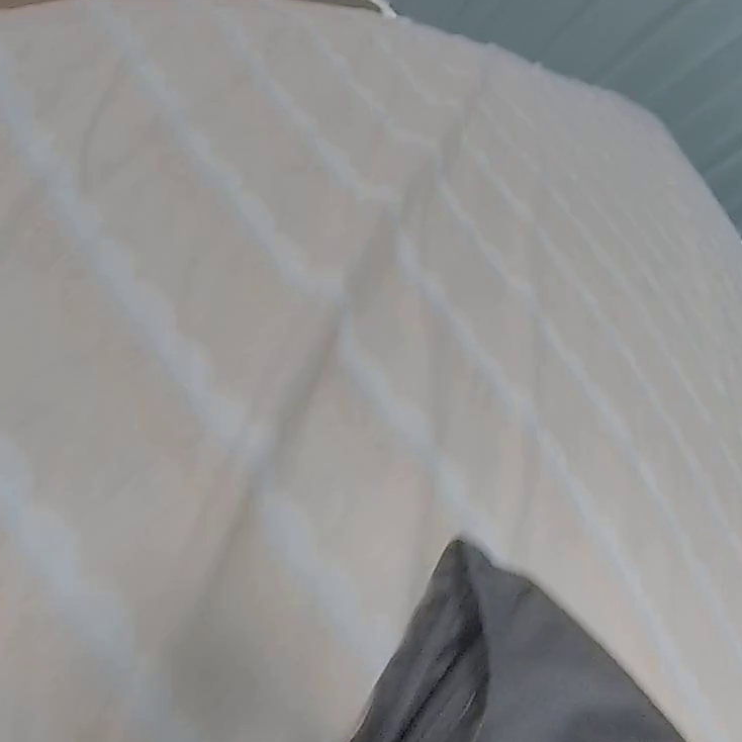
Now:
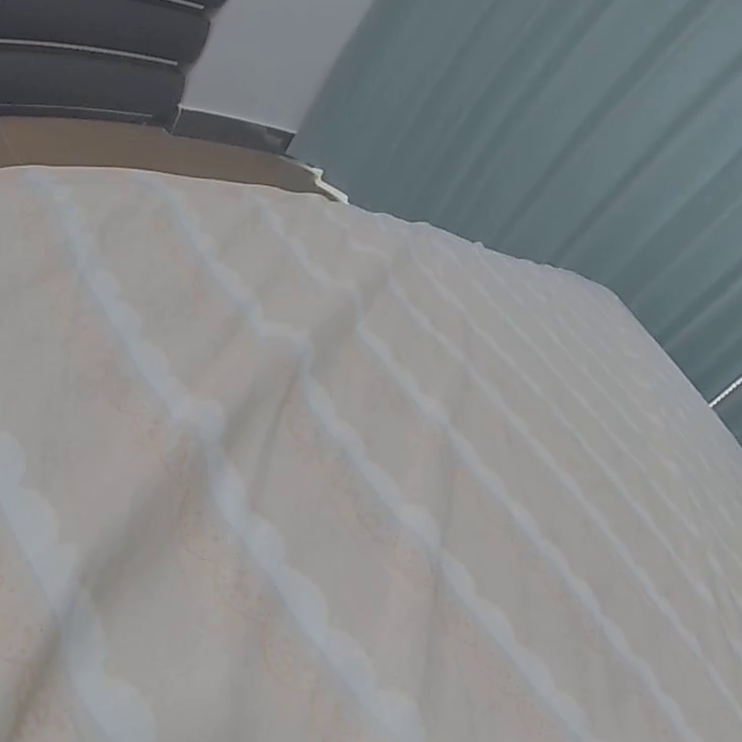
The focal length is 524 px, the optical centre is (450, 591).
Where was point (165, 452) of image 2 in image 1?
[362, 220]
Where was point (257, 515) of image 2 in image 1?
[426, 269]
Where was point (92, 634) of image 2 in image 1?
[346, 327]
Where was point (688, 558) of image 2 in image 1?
[710, 358]
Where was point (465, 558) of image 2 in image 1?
[553, 319]
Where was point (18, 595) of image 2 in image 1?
[297, 299]
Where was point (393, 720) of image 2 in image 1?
[519, 408]
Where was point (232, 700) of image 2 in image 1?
[430, 377]
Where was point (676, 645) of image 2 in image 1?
[696, 416]
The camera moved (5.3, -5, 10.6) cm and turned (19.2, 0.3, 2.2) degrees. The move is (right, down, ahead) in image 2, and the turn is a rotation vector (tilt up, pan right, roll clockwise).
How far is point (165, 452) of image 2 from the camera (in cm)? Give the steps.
Same point in image 1: (362, 220)
Lens distortion: too large to triangulate
Depth by eye: about 17.7 cm
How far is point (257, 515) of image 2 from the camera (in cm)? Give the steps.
Same point in image 1: (426, 269)
Lens distortion: too large to triangulate
Depth by eye: about 18.9 cm
